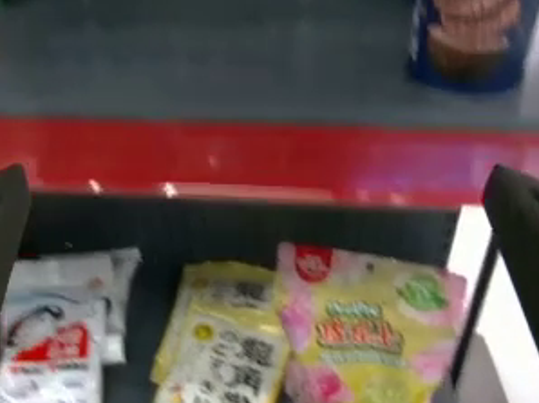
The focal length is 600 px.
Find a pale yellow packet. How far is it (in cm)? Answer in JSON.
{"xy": [216, 396], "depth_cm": 64.4}
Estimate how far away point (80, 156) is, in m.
0.340
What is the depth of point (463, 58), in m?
0.312
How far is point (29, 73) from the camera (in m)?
0.392
